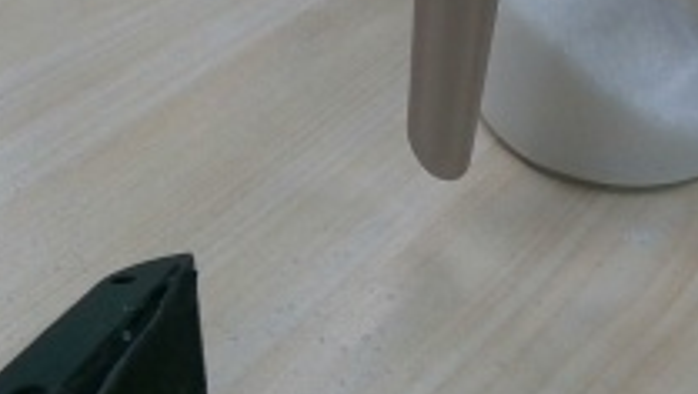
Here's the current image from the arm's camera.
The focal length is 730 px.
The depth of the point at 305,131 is 0.201 metres.
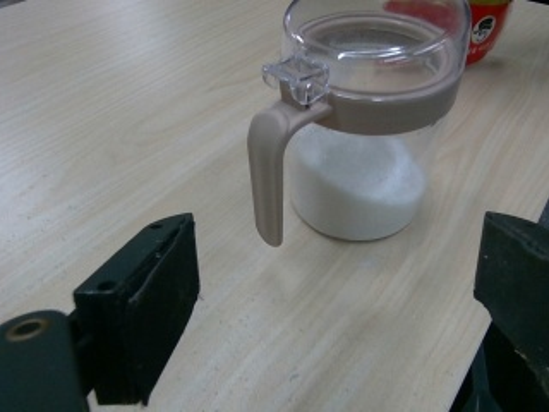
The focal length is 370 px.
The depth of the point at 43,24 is 0.429 metres.
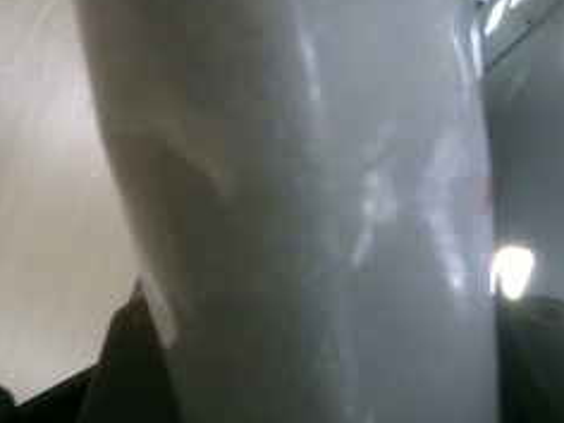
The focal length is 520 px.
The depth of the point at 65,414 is 0.073 metres.
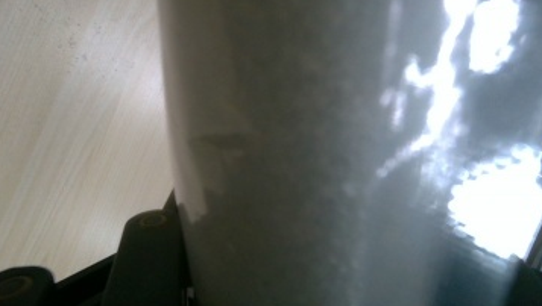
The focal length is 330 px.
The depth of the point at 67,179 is 0.256 metres.
